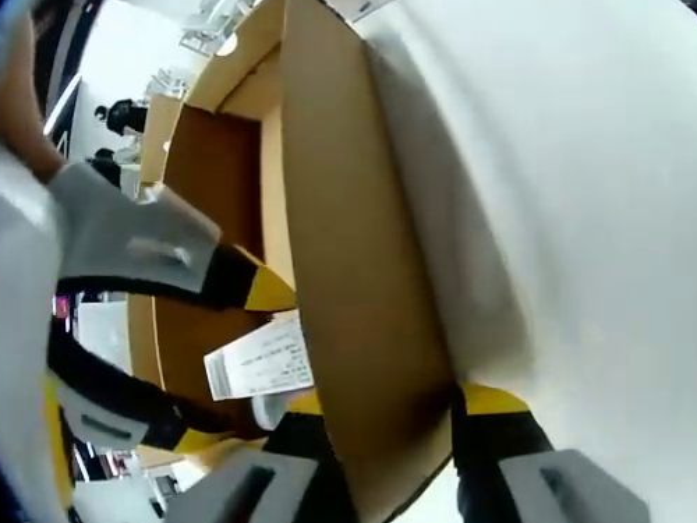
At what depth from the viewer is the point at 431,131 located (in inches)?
6.04

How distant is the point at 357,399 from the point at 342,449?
0.050 feet

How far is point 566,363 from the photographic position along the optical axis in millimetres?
98

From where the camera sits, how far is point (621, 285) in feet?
0.282

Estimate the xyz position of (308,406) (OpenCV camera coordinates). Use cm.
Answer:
(-1.5, 4.8, 9.0)

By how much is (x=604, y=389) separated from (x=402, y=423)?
9.4 cm

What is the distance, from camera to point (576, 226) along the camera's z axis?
0.102 meters

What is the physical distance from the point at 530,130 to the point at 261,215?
0.213 meters

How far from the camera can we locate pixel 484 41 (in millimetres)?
135

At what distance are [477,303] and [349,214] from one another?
76 mm

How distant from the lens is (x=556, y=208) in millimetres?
108

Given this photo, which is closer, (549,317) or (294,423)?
(294,423)

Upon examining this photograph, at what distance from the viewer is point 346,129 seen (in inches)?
4.71

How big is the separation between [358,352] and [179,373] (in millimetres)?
153

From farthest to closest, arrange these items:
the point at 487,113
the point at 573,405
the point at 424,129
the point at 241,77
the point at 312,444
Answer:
the point at 241,77, the point at 424,129, the point at 487,113, the point at 573,405, the point at 312,444

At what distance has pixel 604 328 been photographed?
3.51 inches

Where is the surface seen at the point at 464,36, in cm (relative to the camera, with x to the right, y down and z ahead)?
(7.1, -15.1, 14.4)

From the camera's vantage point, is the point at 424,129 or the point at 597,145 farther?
the point at 424,129

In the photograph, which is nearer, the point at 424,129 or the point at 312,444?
the point at 312,444

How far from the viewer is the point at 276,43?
0.620 ft

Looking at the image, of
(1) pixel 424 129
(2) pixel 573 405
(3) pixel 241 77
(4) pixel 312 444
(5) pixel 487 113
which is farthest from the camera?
(3) pixel 241 77

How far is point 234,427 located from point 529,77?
11.36 inches

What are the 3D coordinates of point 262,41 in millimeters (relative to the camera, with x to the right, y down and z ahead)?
(-78, -175, 183)
